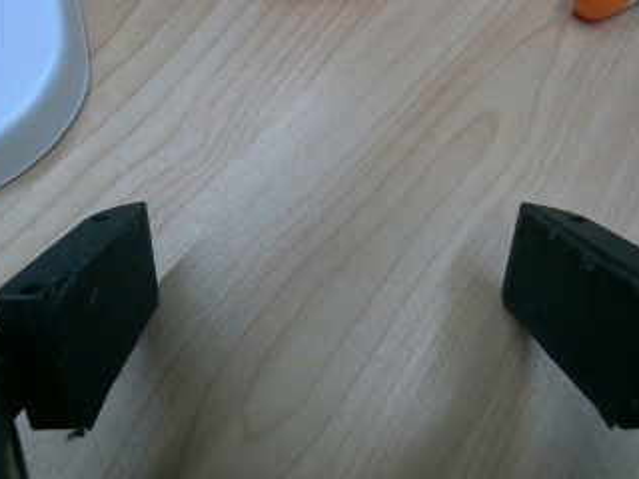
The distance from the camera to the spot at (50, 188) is 10.8 centimeters.
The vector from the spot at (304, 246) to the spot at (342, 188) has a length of 1.9 centimeters.
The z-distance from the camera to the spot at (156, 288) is 9.1 centimeters.
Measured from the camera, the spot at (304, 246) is 10.5 centimeters away.
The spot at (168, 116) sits 11.9 centimeters from the camera.
